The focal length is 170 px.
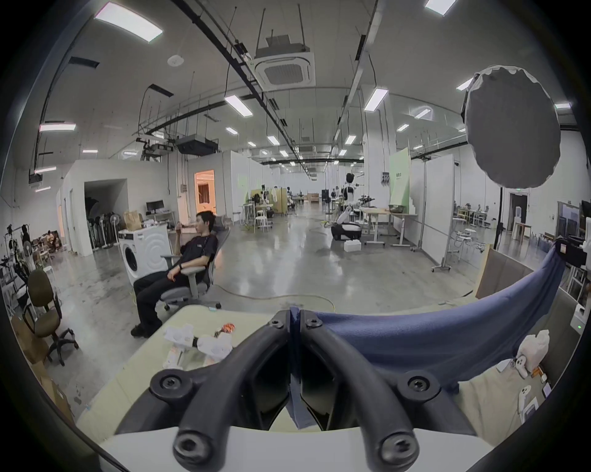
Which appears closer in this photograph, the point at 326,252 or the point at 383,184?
the point at 326,252

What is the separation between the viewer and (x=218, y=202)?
624.9cm

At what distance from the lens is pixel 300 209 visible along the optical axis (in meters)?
6.958

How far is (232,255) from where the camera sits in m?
3.335

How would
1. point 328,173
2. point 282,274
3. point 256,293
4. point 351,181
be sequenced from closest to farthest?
point 256,293
point 282,274
point 351,181
point 328,173

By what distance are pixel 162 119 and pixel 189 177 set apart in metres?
2.779

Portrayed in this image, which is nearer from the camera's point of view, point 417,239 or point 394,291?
point 394,291

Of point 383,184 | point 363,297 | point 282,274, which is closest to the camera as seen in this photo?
point 363,297

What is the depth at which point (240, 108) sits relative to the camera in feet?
11.334

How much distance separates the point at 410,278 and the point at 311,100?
248.56 inches

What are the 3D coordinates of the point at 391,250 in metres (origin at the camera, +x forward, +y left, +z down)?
(3.164, -1.934, 0.278)

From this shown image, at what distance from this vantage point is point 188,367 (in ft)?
1.623

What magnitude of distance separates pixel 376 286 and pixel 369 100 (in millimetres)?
4087

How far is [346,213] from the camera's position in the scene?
151.56 inches

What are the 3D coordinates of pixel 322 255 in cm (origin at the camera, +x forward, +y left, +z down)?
(315.3, -48.2, 34.9)

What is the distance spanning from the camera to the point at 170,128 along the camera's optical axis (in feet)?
15.571

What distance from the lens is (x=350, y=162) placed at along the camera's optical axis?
6219mm

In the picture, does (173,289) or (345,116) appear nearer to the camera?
(173,289)

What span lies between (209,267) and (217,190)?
563.8cm

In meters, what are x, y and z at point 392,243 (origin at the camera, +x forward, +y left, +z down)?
(3.535, -2.182, 0.158)

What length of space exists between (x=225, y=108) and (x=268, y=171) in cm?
315.8

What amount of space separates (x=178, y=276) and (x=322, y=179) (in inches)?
254.99

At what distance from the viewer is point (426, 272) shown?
2.116m
